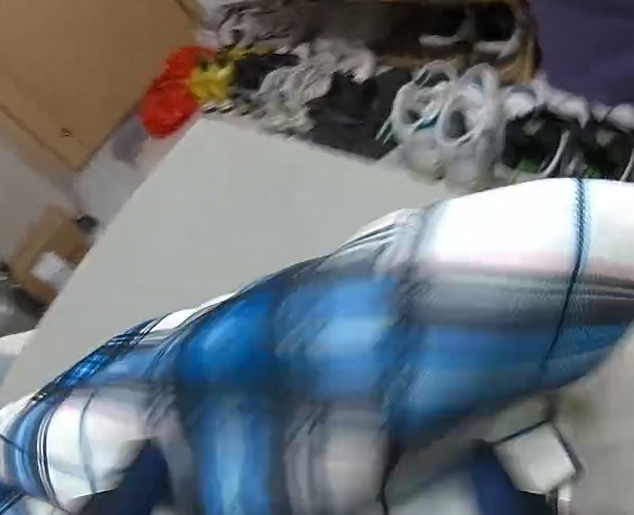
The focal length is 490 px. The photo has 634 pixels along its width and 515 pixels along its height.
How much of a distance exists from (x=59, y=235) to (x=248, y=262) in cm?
118.0

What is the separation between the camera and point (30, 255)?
1205 millimetres

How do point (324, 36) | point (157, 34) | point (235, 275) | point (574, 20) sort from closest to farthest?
1. point (235, 275)
2. point (574, 20)
3. point (324, 36)
4. point (157, 34)

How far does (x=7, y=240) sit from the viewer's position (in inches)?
49.12

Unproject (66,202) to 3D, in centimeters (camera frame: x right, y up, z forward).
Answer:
(-75.2, 18.2, 133.4)

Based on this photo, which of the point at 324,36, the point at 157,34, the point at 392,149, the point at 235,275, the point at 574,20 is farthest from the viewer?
the point at 157,34

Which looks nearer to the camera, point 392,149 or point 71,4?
point 392,149

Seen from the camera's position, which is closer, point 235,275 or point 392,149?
point 235,275

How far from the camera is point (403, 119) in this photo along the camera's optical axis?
78.3 centimetres

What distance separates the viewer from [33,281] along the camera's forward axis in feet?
3.83

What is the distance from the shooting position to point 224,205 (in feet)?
0.88

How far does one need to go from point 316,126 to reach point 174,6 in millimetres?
1249

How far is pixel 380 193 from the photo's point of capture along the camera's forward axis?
223mm

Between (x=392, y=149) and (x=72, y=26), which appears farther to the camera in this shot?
(x=72, y=26)

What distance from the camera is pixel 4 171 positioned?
1.18 m

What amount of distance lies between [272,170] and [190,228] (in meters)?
0.06

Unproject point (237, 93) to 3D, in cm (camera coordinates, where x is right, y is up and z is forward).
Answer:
(-21.0, 43.7, 123.2)

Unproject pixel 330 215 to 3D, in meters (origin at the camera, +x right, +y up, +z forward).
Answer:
(0.006, 0.019, 0.226)

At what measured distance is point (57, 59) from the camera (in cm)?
155.4

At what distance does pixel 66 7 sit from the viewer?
1.49m

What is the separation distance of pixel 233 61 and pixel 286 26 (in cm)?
20.0

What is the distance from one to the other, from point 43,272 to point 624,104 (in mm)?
1378

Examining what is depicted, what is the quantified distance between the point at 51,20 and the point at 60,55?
0.15 m
